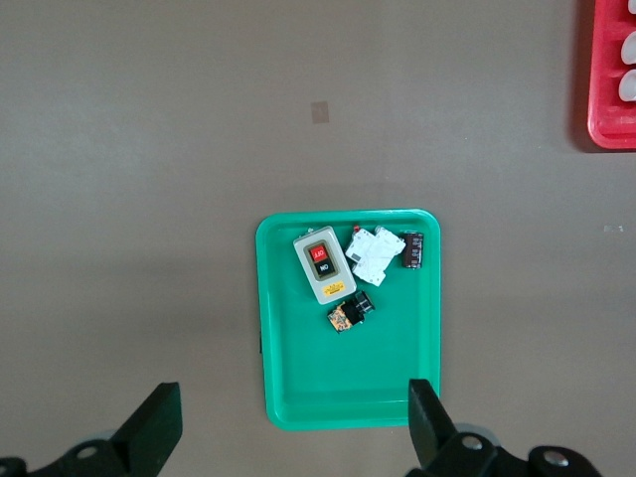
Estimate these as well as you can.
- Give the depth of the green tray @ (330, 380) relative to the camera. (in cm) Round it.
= 60
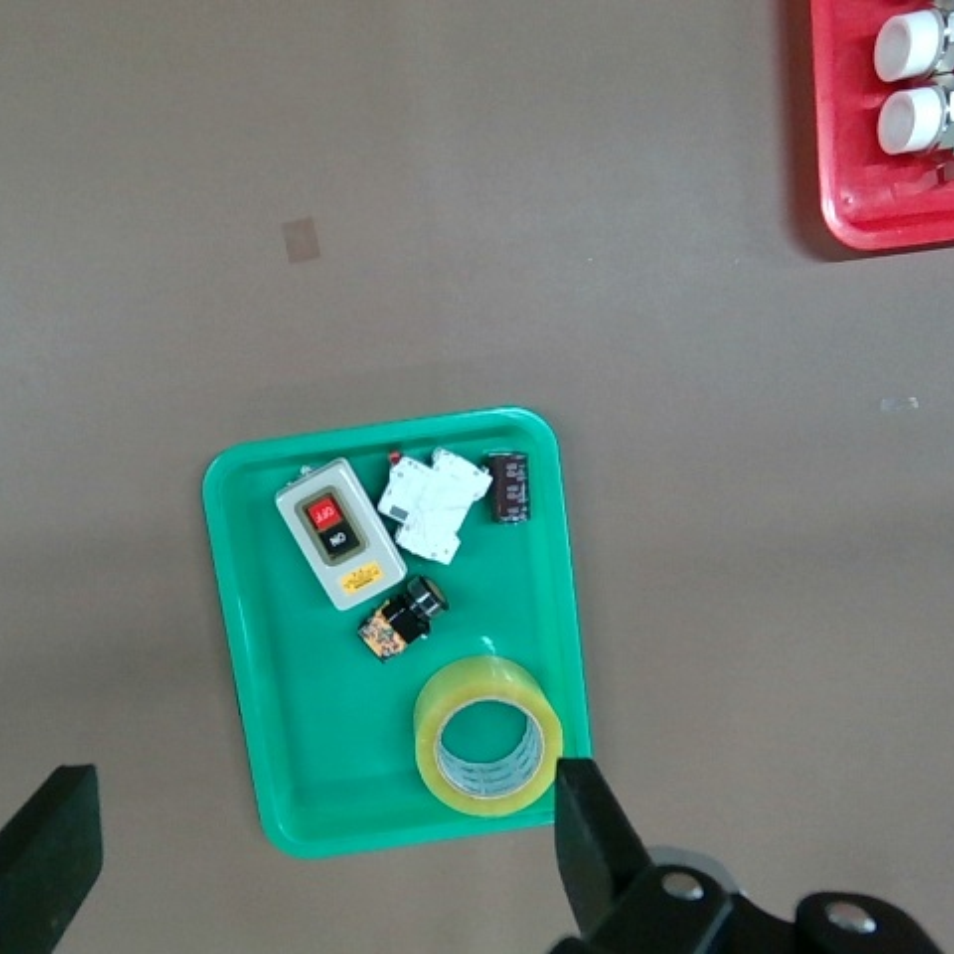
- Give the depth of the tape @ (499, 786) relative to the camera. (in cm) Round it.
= 59
